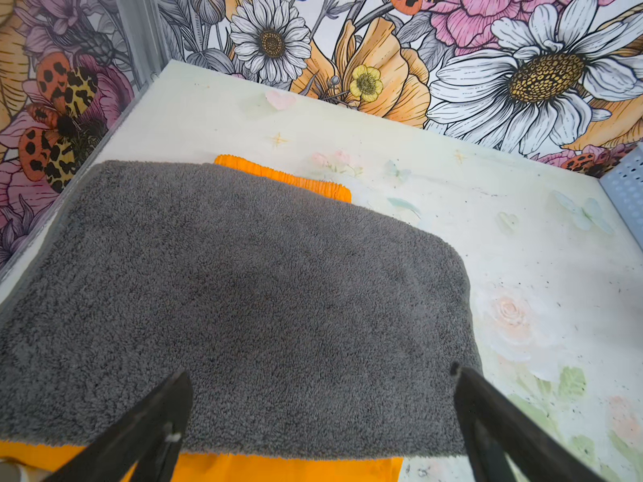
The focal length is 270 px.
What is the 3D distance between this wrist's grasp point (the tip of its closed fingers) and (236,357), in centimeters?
13.5

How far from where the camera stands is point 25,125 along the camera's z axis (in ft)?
0.924

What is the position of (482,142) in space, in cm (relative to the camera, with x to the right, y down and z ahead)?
(32.6, -18.7, 53.9)

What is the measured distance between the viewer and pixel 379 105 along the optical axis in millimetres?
497

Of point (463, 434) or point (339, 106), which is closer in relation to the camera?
point (463, 434)

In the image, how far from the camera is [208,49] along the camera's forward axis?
44.7 centimetres

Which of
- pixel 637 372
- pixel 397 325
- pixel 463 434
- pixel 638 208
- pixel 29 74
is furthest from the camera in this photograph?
pixel 638 208

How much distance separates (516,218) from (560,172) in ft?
0.709

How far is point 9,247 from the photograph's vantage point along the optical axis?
293 millimetres

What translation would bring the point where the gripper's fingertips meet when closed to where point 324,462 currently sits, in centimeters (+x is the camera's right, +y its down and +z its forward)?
(0.2, 10.6, 11.0)

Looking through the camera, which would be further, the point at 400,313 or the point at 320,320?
the point at 400,313

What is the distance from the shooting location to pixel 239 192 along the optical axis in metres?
0.258

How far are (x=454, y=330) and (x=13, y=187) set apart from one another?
47.7 centimetres

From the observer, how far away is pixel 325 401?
0.209 metres

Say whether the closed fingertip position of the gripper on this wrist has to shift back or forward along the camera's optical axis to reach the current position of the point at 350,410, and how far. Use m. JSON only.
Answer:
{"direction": "forward", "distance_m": 0.115}

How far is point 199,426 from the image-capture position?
0.609ft

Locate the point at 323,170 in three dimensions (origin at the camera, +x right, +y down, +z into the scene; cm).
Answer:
(0.3, -9.8, 39.9)

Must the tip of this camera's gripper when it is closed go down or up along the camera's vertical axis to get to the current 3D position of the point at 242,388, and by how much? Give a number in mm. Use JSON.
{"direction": "down", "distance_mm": 52}

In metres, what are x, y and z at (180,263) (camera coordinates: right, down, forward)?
(-0.120, 0.017, 0.233)

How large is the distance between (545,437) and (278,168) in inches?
14.35

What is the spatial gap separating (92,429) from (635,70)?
0.774 m

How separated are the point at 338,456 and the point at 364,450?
0.020 metres

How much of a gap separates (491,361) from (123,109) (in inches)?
24.10

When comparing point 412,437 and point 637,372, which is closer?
point 412,437

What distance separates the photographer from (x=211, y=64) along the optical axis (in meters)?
0.467

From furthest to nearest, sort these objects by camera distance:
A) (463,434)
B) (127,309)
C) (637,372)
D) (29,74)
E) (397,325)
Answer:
(637,372)
(29,74)
(397,325)
(127,309)
(463,434)

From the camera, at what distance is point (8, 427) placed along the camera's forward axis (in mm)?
169
